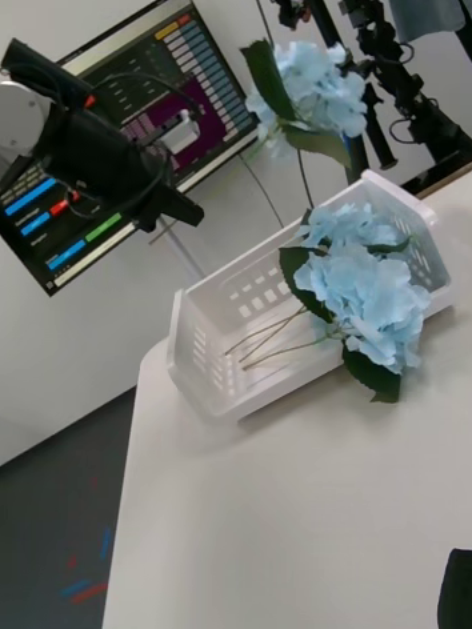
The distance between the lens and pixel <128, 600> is 0.55 m.
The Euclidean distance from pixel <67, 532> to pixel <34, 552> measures 0.17 m.
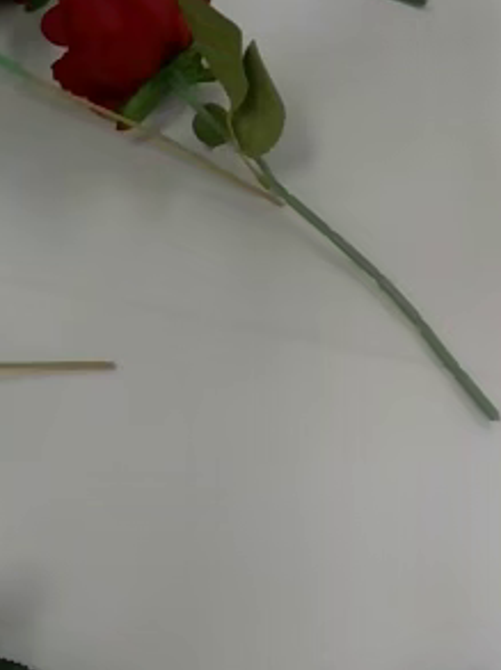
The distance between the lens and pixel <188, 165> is 0.48 m.
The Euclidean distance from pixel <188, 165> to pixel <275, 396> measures 0.14 m.
